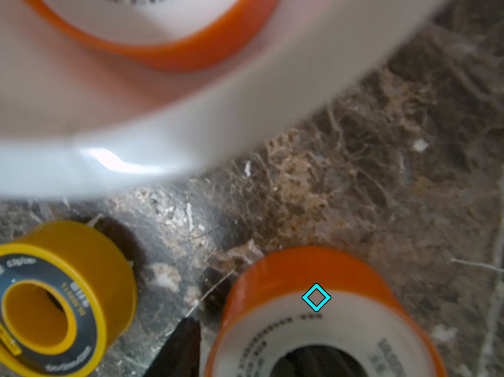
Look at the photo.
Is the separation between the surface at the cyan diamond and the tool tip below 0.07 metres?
Yes.

